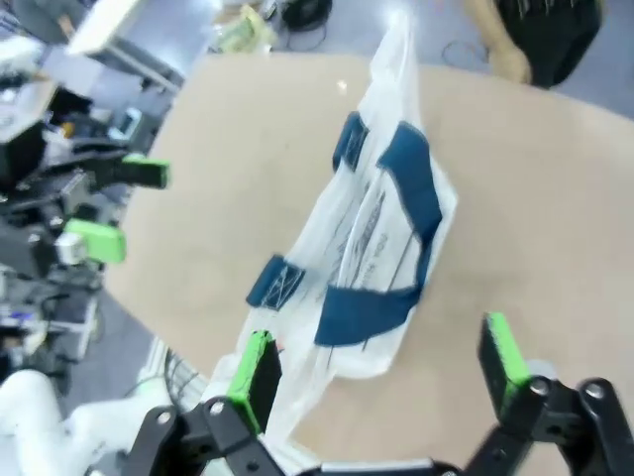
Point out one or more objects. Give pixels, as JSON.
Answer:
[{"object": "bag", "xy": [381, 228]}]

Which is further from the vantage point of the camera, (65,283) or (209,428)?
(65,283)

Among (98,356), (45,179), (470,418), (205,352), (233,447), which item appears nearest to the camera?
(233,447)

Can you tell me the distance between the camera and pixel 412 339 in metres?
0.426

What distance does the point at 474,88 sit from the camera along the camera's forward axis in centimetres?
46.8

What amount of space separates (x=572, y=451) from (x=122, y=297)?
0.773 m

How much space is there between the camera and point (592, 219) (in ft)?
1.134

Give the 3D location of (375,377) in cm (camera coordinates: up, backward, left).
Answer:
(-16.4, -43.5, -8.1)

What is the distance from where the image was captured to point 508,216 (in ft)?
1.327

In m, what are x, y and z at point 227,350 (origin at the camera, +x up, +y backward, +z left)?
(-0.157, -0.533, 0.131)

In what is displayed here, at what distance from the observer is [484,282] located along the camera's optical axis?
40.0 centimetres

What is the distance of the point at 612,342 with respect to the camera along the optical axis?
0.300 m

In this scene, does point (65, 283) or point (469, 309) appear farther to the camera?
point (65, 283)

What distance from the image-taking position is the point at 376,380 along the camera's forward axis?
43.3 centimetres

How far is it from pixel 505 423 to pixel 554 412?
0.019 m

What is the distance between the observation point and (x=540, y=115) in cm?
40.9

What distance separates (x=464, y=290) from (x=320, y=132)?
33.9 centimetres

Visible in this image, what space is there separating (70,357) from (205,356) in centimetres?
174.5
